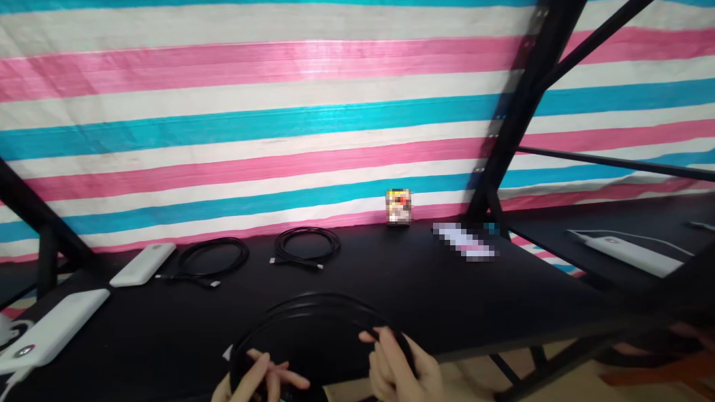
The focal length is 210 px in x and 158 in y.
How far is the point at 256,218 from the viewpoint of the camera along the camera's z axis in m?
0.569

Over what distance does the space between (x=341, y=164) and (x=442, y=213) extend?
0.381 metres

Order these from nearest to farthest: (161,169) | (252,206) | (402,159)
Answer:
(161,169) → (252,206) → (402,159)

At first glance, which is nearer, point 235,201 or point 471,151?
point 235,201

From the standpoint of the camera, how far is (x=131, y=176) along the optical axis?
396 mm

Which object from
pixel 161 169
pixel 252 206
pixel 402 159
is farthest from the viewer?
pixel 402 159

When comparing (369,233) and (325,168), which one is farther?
(369,233)

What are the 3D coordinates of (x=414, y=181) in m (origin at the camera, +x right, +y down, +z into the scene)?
(0.160, -0.078, 0.657)

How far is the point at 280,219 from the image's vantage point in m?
0.589

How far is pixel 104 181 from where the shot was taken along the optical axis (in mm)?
384

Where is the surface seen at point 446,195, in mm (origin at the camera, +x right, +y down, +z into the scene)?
(258, -21, 690)

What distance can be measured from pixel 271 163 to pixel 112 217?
433 mm

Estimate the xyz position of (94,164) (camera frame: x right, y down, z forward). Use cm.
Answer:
(-55.3, -10.1, 35.9)

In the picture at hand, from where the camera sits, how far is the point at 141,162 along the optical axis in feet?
1.275

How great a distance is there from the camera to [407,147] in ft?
1.891

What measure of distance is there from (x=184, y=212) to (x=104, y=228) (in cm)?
21.2

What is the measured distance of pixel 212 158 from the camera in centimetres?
42.2

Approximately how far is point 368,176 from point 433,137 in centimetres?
20.4

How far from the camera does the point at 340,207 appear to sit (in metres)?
0.631

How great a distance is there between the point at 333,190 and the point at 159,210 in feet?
1.486

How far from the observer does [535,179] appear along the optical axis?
0.730 meters

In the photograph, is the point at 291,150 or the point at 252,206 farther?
the point at 252,206

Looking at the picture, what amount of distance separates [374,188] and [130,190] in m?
0.613
